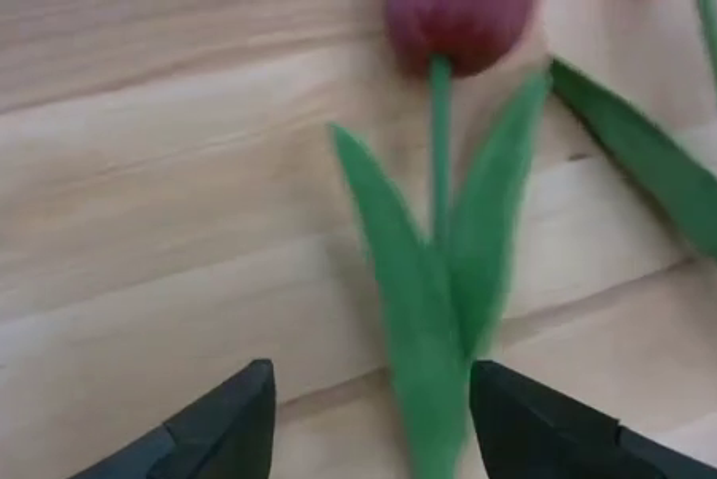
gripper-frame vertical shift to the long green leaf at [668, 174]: up: 3.8 cm
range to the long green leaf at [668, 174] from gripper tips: 10.4 cm
